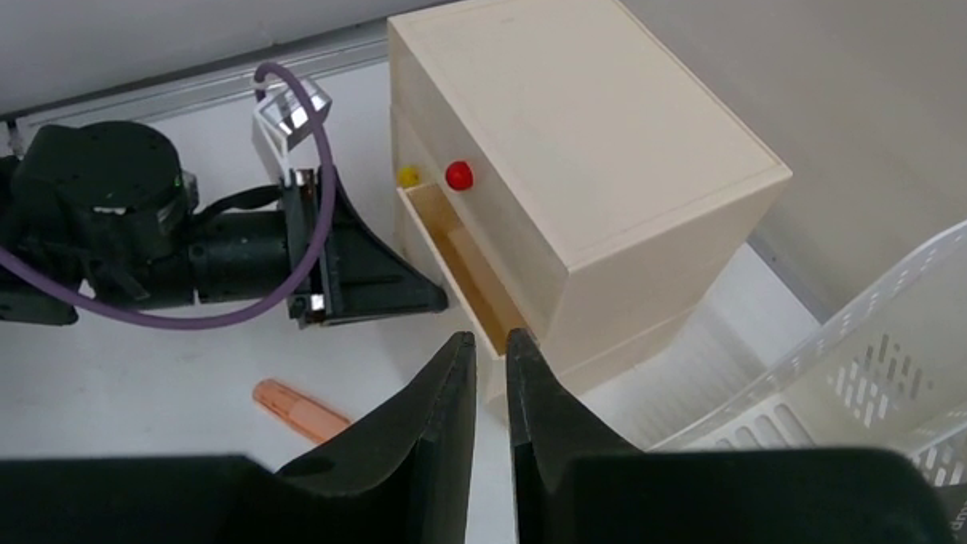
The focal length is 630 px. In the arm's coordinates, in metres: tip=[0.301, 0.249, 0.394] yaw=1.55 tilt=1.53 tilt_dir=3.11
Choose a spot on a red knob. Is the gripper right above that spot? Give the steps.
Red knob: at (459, 173)
Going straight down, the gripper lands at: (450, 510)
Gap right in the image ≈ -0.004 m
Gap up in the image ≈ 0.212 m
Image right, in the arm's axes = (cos(yaw), sin(yaw)) = (cos(1.55), sin(1.55)) = (0.021, 1.000)
Image up, in the arm's axes = (-sin(yaw), cos(yaw)) = (-1.000, 0.021)
Move = gap right × image right + gap up × image up = -0.004 × (0.021, 1.000) + 0.212 × (-1.000, 0.021) = (-0.212, 0.000) m
Target = tip + move = (0.301, 0.249) + (-0.212, 0.000) = (0.089, 0.249) m
Length of the move = √((-0.212)² + 0.000²) = 0.212 m
Lined up (within 0.02 m)? 0.212 ≥ 0.02, so no
